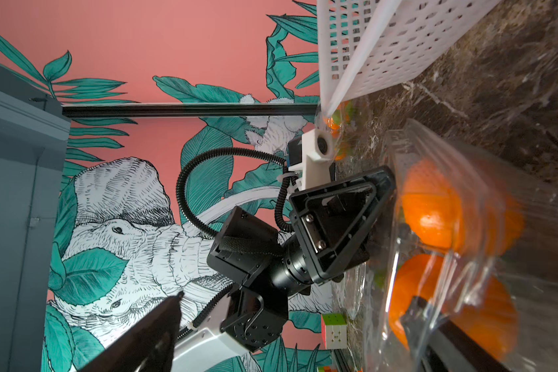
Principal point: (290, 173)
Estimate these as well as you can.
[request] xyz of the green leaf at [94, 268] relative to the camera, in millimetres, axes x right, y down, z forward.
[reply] (-662, 278, 748)
